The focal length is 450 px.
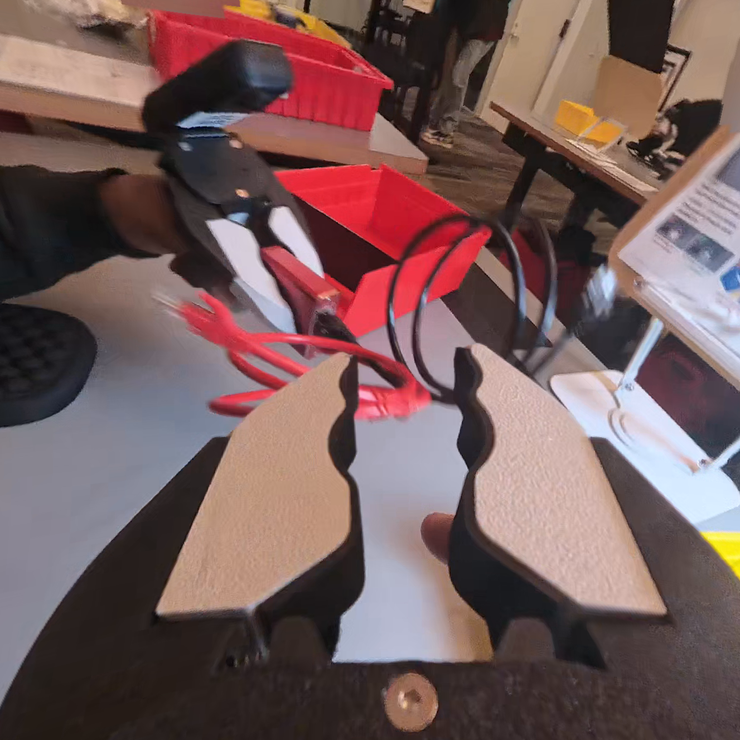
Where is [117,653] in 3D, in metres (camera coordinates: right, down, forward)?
(-0.031, 0.036, 0.060)

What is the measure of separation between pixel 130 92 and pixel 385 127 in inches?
20.72

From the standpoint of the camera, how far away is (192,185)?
30.8cm

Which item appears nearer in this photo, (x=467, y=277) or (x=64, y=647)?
(x=64, y=647)

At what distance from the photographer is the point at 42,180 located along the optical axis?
0.367m

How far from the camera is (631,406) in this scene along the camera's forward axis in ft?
1.847

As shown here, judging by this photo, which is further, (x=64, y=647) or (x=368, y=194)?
(x=368, y=194)

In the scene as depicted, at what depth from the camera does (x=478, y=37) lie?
3305 mm

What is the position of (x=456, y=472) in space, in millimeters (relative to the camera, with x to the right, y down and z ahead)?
(88, 99, 419)

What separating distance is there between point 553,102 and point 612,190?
376.2 centimetres

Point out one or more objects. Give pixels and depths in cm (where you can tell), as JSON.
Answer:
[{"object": "red bin", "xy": [397, 221], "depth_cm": 71.1}, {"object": "red cord plug", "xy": [386, 398]}, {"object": "switch", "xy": [302, 279], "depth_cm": 31.9}]

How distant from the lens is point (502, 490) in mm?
78

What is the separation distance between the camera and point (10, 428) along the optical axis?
0.354 metres

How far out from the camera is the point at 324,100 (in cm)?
90.8

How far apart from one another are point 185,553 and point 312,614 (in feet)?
0.072

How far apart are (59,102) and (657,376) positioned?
189.8 cm

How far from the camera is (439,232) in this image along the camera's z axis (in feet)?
2.191
